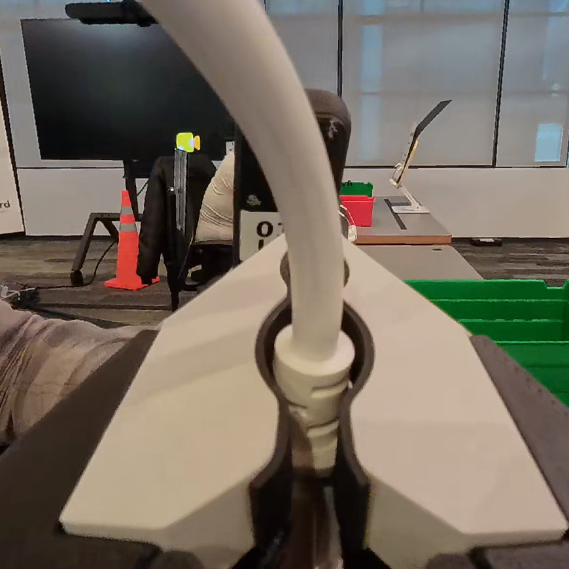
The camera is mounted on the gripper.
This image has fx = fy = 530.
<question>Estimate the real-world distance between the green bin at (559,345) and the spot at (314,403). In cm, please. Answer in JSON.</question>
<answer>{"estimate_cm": 42.4}</answer>
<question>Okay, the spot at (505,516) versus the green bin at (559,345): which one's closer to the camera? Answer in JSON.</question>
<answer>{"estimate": "spot at (505,516)"}</answer>
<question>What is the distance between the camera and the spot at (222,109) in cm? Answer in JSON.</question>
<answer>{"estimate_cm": 381.4}</answer>
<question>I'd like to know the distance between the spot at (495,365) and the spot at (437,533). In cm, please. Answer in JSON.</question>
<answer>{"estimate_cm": 3.3}</answer>
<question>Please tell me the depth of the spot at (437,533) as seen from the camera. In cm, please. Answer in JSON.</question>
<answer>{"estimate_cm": 6.3}</answer>
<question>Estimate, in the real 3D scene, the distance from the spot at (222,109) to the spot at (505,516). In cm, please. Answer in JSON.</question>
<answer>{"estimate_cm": 398.8}</answer>
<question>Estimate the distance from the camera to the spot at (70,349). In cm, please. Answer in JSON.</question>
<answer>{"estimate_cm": 45.7}</answer>
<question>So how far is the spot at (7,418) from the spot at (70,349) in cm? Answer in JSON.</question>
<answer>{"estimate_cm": 7.4}</answer>
